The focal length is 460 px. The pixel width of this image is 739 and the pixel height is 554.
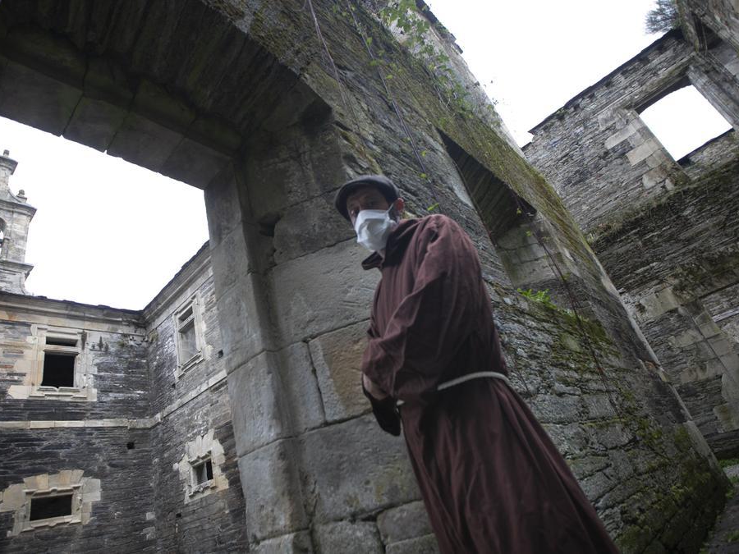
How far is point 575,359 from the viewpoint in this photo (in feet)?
12.1

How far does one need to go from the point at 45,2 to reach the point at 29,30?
0.20m

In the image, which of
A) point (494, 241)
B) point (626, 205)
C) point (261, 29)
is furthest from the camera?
point (626, 205)

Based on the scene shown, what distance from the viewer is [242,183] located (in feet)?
9.76

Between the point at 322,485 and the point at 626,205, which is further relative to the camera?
the point at 626,205

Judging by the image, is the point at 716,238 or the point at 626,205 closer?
the point at 716,238

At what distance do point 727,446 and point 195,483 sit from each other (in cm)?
1075

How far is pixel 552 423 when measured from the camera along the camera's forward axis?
8.82 feet

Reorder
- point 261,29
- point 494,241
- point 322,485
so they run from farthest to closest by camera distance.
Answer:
point 494,241, point 261,29, point 322,485

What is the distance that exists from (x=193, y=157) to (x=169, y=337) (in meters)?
11.6

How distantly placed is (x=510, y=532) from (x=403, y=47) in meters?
5.79

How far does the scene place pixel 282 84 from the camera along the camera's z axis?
2765mm

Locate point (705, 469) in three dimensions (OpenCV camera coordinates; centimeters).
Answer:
(322, 186, 476)

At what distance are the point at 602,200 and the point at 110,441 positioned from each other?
557 inches

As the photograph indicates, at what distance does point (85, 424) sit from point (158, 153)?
11.8 m

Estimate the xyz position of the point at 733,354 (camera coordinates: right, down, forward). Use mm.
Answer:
(6013, 1284, 8253)

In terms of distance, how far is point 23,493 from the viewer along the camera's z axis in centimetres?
999

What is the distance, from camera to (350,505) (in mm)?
2028

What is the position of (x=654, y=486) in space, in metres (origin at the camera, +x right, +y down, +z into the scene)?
(2.03, 1.50, 3.50)

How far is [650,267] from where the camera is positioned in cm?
971

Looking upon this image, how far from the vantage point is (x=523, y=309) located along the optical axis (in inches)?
136

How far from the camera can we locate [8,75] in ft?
7.18
